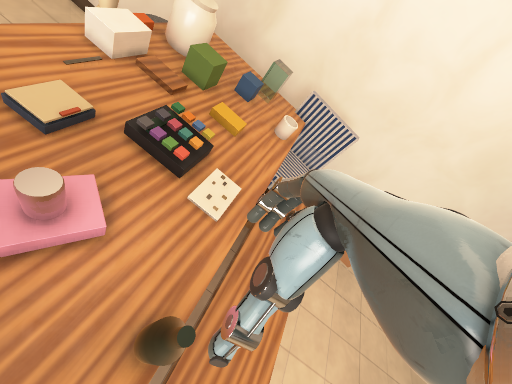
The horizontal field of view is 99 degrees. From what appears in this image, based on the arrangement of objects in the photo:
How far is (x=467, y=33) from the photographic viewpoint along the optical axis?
1.199 metres

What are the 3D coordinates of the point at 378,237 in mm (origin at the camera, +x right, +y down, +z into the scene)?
(38, 14, 67)

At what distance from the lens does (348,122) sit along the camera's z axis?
1692mm

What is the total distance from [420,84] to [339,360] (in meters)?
1.976

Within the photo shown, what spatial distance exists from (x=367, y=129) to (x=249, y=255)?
134.8 centimetres

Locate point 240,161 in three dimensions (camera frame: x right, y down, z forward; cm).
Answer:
(-6.5, -12.8, 91.3)

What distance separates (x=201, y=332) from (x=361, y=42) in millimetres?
1799

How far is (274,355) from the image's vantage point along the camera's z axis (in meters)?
0.848

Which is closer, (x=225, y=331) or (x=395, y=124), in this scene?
(x=225, y=331)

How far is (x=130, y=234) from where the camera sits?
54.1cm

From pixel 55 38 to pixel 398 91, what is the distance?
5.888 feet

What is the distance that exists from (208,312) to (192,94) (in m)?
0.902

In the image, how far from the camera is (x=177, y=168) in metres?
0.677

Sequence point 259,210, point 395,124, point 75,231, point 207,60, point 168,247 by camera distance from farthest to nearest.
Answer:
point 395,124 > point 207,60 > point 168,247 > point 75,231 > point 259,210

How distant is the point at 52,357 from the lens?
0.375 m

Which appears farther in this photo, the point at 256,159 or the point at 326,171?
the point at 256,159

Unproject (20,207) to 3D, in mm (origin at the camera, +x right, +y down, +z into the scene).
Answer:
(-450, 30, 415)

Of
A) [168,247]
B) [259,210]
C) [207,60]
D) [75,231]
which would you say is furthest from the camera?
[207,60]

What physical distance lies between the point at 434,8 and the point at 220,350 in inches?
72.02

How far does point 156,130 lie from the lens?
24.93 inches

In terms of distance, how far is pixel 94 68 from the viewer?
746 mm

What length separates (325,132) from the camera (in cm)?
146.2

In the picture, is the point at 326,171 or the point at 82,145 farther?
the point at 82,145
